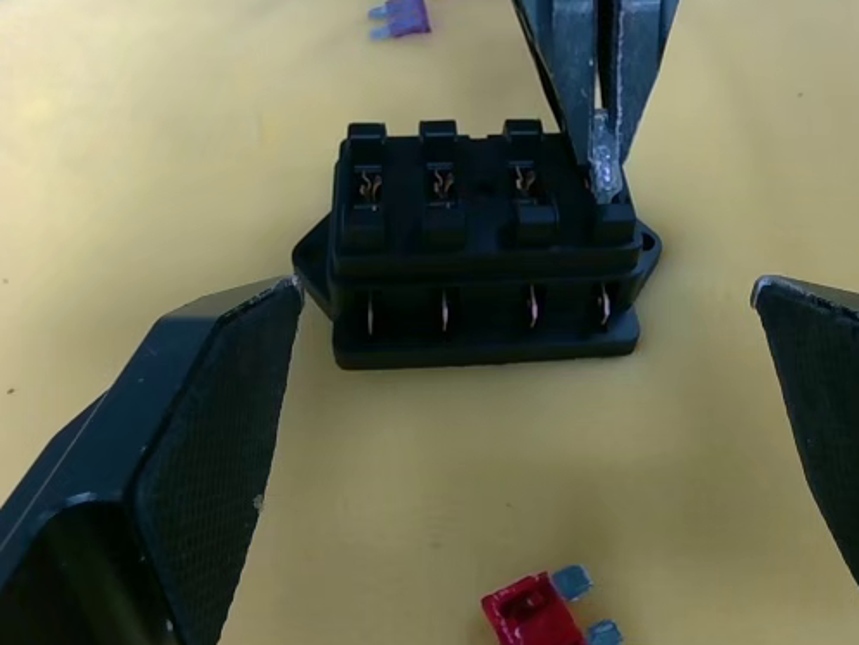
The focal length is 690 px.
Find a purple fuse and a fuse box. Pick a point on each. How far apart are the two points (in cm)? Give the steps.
Purple fuse: at (403, 14), depth: about 20.4 cm
Fuse box: at (481, 248), depth: about 13.0 cm
Difference across the image: about 7.3 cm
Depth difference = 20.4 - 13.0 = 7.4 cm
Total distance = sqrt(difference across the image^2 + depth difference^2) = sqrt(7.3^2 + 7.4^2) = 10.4 cm
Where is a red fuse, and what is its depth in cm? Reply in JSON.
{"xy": [541, 618], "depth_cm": 11.2}
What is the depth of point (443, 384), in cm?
14.3
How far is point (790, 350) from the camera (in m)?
0.093
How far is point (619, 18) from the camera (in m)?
0.118
